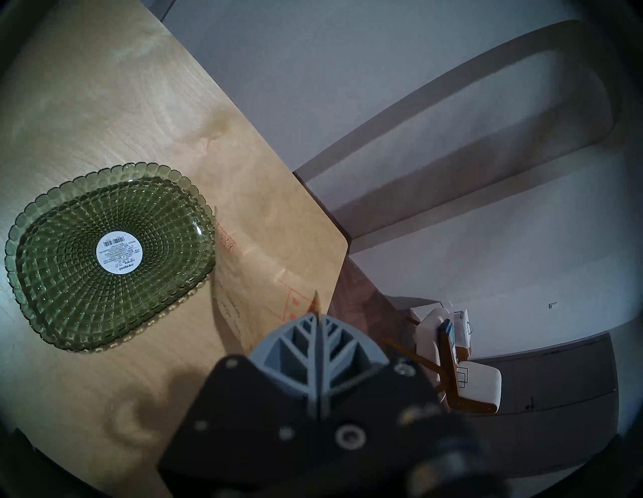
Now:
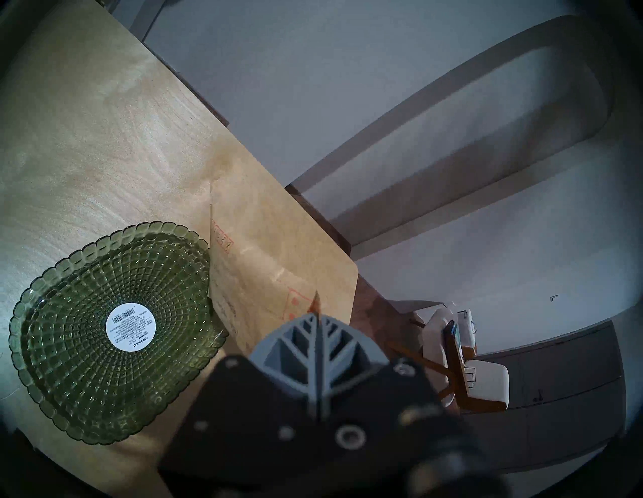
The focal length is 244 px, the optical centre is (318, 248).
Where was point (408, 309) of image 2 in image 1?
[404, 306]
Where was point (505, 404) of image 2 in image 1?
[496, 406]
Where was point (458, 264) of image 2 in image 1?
[456, 263]
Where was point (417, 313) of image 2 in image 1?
[413, 310]
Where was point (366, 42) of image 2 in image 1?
[374, 36]
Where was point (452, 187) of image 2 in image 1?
[453, 185]
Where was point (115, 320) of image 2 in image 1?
[105, 244]
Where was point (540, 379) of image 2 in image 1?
[533, 386]
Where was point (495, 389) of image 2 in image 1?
[487, 390]
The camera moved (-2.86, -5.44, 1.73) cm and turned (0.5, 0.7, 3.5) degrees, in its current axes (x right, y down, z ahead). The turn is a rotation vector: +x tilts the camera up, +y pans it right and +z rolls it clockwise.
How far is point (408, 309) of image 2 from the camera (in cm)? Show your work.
Same point in image 1: (404, 306)
Lens distortion: small
Corrected for the turn = (404, 306) rotated by (-0.5, -0.7, -3.5) degrees = (404, 303)
Parallax in y = 303 - 309 = -6 px, too small to triangulate
Depth: about 219.5 cm
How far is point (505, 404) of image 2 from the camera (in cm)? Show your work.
Same point in image 1: (496, 406)
Lens distortion: too large to triangulate
Depth: about 137.9 cm
